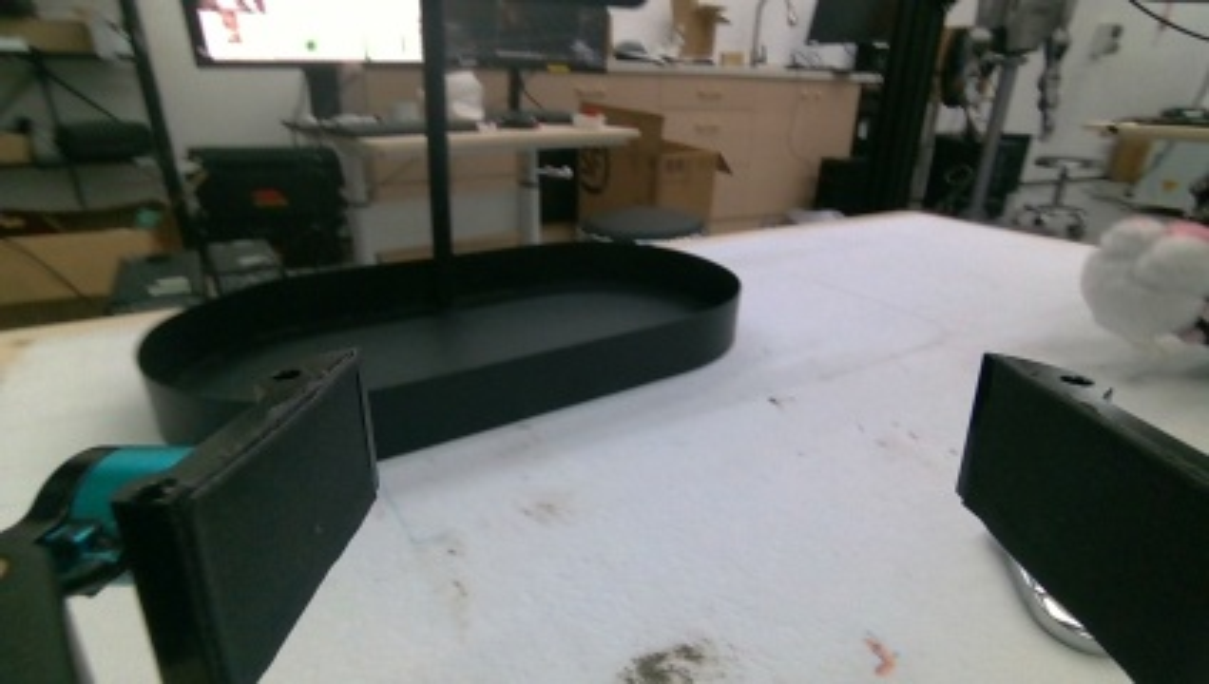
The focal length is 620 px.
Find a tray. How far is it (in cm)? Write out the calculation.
Location: (571, 357)
Endpoints: (150, 390), (735, 316)
Span in the image = √((735 − 150)² + (390 − 316)²) = 590 px
Actual span ≈ 25.3 cm
Distance = focal length × actual span ÷ span in the image = 620 × 25.3 ÷ 590 = 26.6 cm
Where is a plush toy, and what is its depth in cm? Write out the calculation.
Location: (1150, 269)
Endpoints: (1144, 218), (1144, 343)
Span in the image = 343 − 218 = 125 px
Actual span ≈ 6.3 cm
Distance = focal length × actual span ÷ span in the image = 620 × 6.3 ÷ 125 = 31.2 cm
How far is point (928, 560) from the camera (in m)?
0.191
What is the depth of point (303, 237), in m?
2.581
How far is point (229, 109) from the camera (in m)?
2.521
